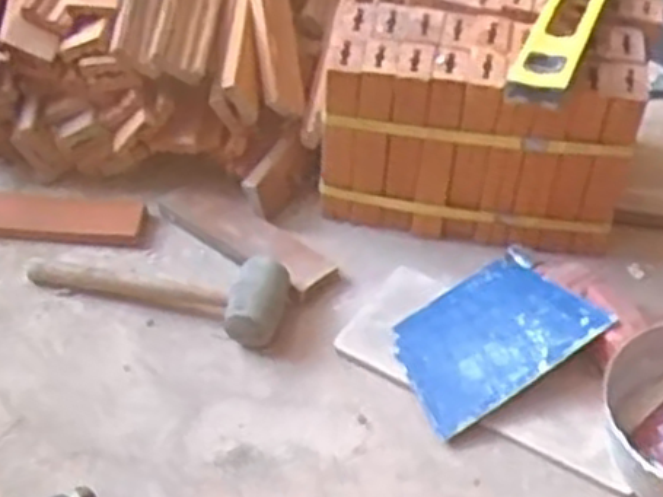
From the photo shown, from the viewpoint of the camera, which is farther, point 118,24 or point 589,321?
point 118,24

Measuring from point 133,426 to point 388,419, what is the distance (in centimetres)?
25.3

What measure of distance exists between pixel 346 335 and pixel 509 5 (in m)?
0.427

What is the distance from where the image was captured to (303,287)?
3.718ft

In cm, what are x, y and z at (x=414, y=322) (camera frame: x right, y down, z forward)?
(8.8, 7.9, 106.9)

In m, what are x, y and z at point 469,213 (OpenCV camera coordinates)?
(0.161, -0.041, 1.173)

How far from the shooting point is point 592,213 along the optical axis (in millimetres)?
1158

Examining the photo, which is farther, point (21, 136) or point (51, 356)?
point (21, 136)

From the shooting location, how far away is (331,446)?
98.9cm

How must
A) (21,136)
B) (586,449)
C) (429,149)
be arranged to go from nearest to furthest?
(586,449)
(429,149)
(21,136)

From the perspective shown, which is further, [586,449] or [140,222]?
[140,222]

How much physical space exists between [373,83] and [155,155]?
0.301 metres

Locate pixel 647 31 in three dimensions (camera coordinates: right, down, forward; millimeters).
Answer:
(358, -246, 1144)

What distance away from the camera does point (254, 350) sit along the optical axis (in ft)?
3.534

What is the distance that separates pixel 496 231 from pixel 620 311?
0.192m

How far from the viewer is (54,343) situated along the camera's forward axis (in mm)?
1085

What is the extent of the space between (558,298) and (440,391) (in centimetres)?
16.9

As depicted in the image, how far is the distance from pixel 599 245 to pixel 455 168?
8.12 inches

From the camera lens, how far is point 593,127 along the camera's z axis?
107.2cm

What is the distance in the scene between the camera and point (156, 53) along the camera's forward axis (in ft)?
3.820

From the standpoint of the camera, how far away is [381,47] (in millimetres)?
1086

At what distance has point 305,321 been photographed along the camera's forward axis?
1.106 meters

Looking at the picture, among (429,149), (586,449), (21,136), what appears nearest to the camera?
(586,449)
